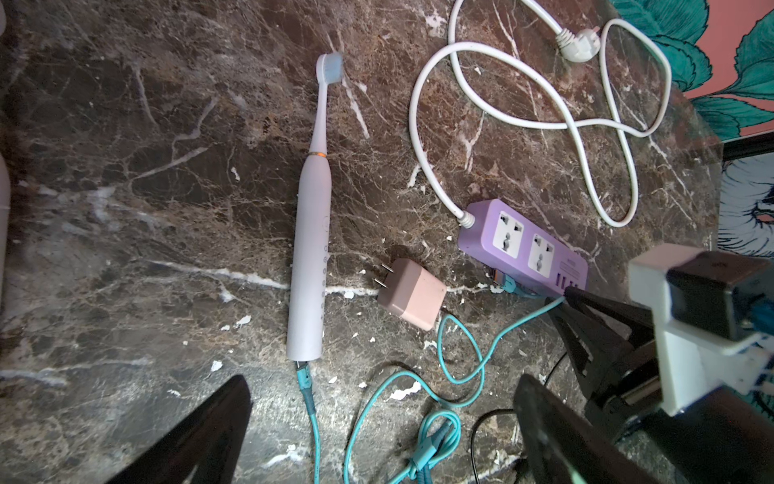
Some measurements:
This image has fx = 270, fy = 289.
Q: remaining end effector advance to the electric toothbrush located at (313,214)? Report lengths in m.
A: 0.12 m
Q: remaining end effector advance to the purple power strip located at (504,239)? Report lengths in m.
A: 0.16 m
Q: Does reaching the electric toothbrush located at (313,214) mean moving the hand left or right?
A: left
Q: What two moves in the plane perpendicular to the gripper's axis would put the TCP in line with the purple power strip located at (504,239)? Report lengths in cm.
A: right by 12 cm, then down by 3 cm
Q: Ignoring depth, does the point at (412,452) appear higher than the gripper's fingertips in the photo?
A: no
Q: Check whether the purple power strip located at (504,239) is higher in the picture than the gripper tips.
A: yes
